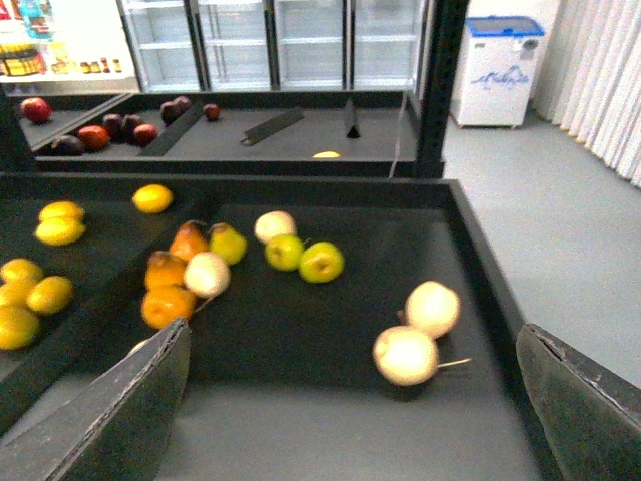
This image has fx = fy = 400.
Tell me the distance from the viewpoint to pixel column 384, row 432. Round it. 19 inches.
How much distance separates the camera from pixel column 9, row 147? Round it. 40 inches.
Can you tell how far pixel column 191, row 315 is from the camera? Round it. 26 inches.
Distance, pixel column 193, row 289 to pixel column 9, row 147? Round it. 29 inches.
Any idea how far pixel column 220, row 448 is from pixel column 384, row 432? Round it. 8 inches.
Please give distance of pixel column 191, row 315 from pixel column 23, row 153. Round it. 30 inches.
